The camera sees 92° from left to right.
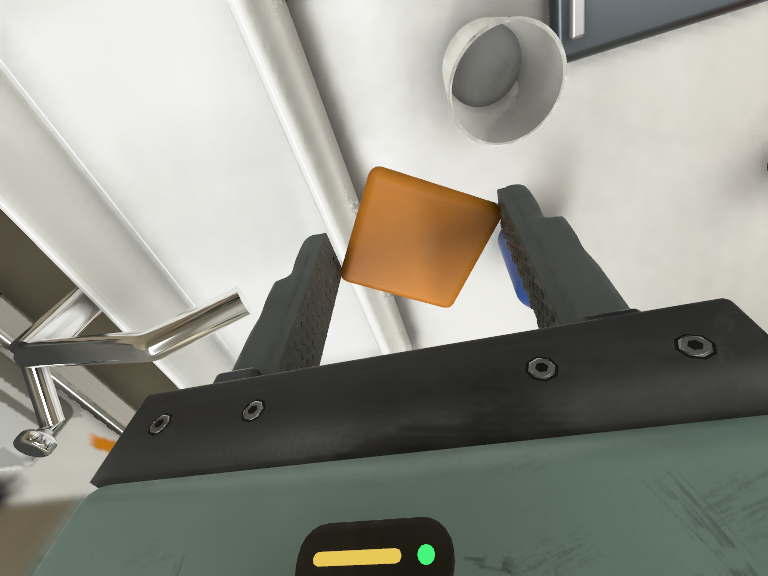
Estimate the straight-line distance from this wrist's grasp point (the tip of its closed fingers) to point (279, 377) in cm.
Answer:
9.3

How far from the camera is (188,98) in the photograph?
0.964 ft

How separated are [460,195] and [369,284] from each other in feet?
0.171

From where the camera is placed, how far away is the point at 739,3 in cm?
23.7

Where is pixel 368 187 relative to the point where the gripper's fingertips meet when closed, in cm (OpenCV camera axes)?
(-1.7, -1.3, -1.8)

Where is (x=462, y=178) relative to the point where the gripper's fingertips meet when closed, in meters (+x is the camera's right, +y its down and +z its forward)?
(0.058, -0.075, 0.181)

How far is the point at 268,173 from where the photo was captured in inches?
12.91

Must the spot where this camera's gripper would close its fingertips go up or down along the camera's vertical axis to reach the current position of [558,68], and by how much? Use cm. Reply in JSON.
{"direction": "up", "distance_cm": 9.9}

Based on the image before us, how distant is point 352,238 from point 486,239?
52 mm

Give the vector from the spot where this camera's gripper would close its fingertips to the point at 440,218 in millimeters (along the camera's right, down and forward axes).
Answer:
(9, -3, -13)

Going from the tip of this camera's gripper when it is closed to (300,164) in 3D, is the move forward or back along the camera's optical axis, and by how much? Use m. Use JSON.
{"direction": "forward", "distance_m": 0.091}

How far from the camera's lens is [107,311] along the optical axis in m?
0.334

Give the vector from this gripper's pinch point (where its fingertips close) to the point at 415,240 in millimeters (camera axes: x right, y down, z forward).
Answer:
(0, 4, -7)

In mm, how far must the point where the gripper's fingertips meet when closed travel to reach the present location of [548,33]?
137

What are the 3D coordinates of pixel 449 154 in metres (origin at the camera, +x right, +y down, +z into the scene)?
(0.056, -0.115, 0.319)

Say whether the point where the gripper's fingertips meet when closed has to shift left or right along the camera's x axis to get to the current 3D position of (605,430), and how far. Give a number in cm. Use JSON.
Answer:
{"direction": "right", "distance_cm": 1.7}

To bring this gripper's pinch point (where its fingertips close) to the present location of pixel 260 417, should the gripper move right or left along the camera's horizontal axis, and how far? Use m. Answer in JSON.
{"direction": "left", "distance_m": 0.034}

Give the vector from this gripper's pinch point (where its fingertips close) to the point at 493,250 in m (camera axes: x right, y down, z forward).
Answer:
(0.099, -0.016, 0.224)

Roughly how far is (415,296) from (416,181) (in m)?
0.050

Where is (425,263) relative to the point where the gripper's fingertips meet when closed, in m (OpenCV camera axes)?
(0.005, 0.012, -0.001)
